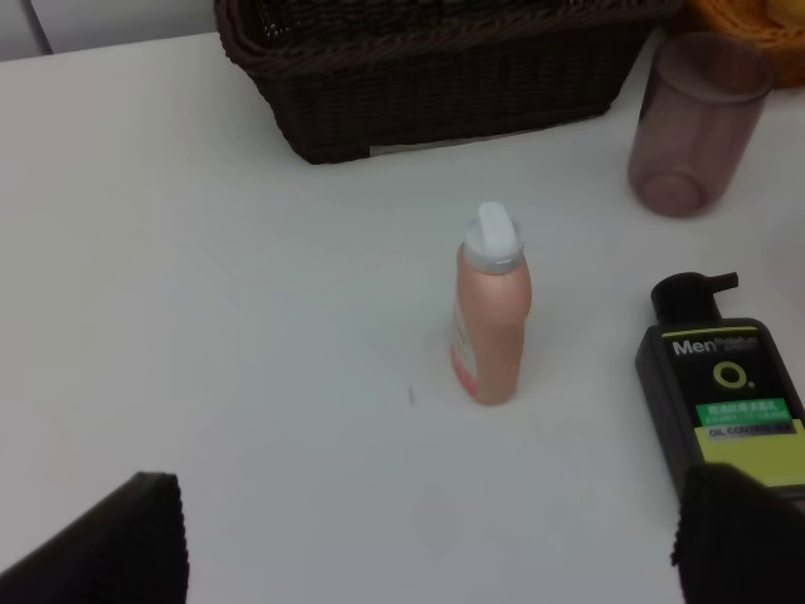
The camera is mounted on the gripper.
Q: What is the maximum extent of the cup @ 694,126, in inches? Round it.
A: 4 in
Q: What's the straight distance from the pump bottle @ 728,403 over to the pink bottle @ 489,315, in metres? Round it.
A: 0.12 m
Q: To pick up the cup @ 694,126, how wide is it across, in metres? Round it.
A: 0.06 m
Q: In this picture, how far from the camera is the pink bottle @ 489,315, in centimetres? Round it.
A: 36 cm
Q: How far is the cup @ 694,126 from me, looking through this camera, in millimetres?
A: 433 mm
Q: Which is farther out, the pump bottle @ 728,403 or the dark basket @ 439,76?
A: the dark basket
